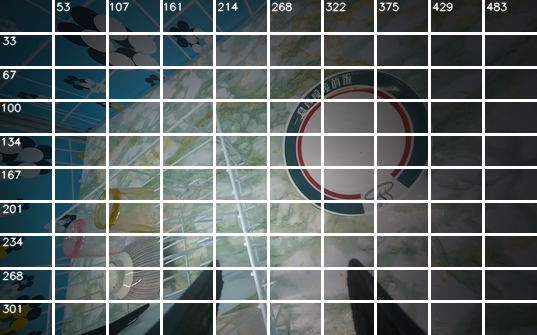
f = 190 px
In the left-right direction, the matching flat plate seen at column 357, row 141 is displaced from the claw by 10 centimeters to the right.
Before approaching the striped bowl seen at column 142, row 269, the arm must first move 24 centimeters to the left and 22 centimeters down.
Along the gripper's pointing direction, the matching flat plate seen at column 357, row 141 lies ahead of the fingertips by 17 centimeters.
